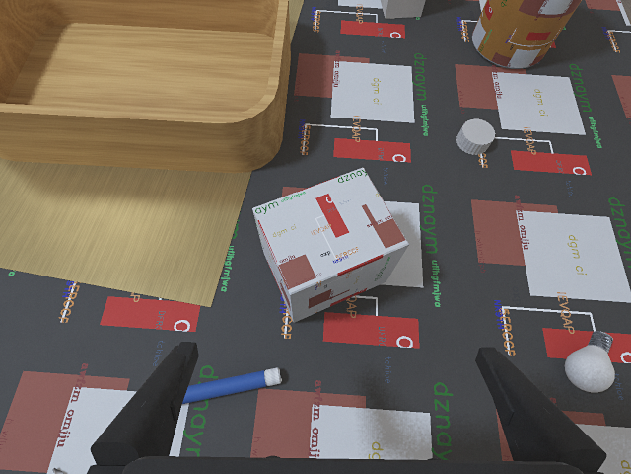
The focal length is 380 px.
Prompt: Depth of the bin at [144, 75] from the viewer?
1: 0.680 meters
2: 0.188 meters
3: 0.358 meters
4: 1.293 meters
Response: 3: 0.358 meters

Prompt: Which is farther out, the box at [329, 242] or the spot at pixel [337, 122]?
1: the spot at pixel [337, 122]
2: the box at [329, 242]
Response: 1: the spot at pixel [337, 122]

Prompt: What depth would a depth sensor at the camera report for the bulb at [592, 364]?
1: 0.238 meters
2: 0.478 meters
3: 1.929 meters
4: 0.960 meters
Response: 1: 0.238 meters

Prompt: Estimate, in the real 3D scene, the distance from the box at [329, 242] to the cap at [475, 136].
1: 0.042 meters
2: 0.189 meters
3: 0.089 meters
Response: 2: 0.189 meters

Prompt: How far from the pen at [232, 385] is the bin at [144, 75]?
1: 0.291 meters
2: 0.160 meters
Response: 1: 0.291 meters

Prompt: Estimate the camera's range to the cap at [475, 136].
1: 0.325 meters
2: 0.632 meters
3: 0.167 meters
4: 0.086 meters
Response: 1: 0.325 meters

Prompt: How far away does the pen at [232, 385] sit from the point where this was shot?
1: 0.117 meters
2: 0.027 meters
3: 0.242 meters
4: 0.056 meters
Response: 3: 0.242 meters

